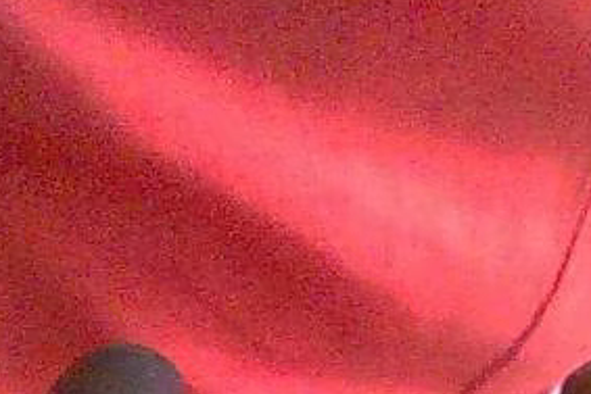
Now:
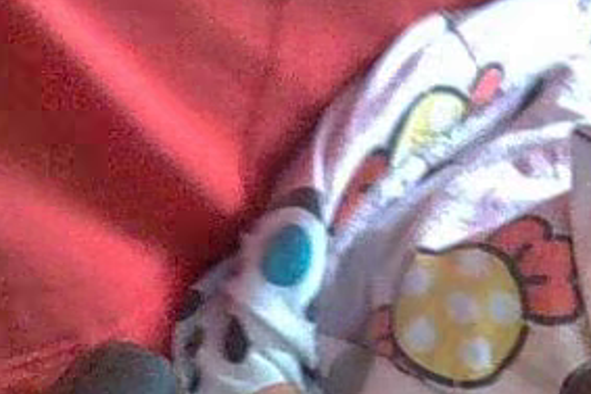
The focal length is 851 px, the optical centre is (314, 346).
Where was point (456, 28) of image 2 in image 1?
out of view
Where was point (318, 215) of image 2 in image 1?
out of view
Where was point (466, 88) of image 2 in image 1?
out of view
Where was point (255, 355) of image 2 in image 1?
out of view
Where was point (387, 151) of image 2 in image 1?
out of view
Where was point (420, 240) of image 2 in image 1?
out of view
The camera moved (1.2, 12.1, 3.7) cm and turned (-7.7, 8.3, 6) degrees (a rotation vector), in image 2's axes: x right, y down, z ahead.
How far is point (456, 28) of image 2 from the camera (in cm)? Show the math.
Match in image 1: out of view, so can't triangulate
Depth by eye ~ 45.3 cm
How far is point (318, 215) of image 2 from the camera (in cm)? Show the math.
Match in image 1: out of view, so can't triangulate
Depth by eye ~ 38.8 cm
